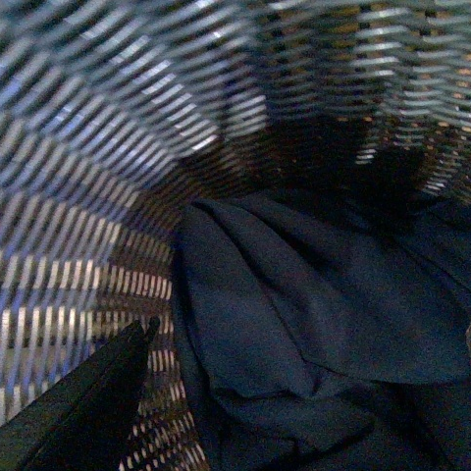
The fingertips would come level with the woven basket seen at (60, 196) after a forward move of 105 mm.
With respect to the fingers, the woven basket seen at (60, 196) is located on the left.
